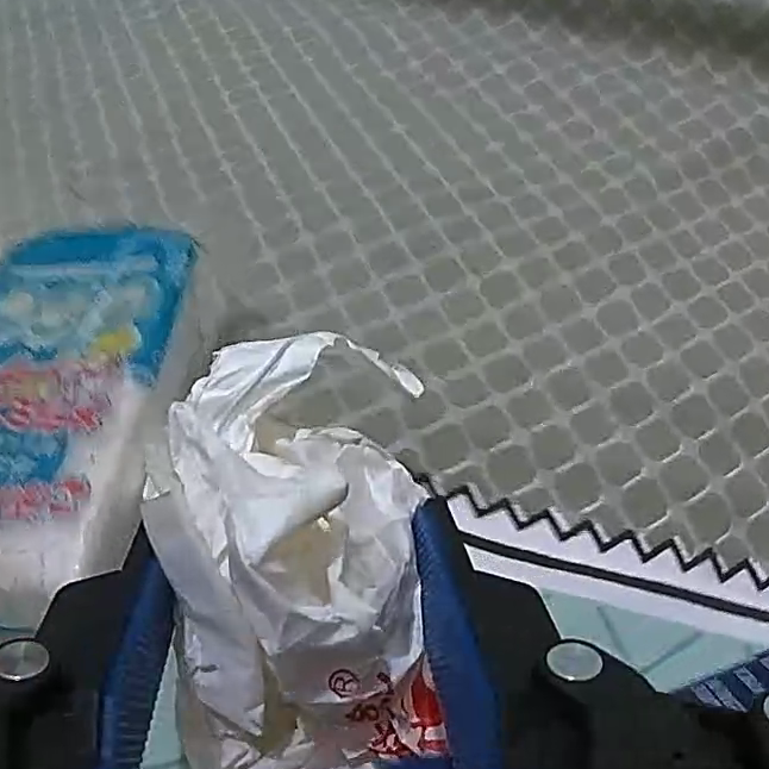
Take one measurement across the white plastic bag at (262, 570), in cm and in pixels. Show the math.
Actual size ≈ 3.6 cm
Edges: (169, 577), (414, 561)
Size in the image = √((414 - 169)² + (577 - 561)²) = 246 px
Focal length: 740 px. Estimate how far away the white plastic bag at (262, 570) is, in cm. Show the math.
Depth = focal length × actual size / size in the image = 740 × 3.6 / 246 = 10.8 cm
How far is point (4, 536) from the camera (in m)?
0.14
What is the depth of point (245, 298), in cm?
20.8
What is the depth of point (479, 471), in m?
0.17
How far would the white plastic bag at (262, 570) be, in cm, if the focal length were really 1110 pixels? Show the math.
Depth = focal length × actual size / size in the image = 1110 × 3.6 / 246 = 16.2 cm
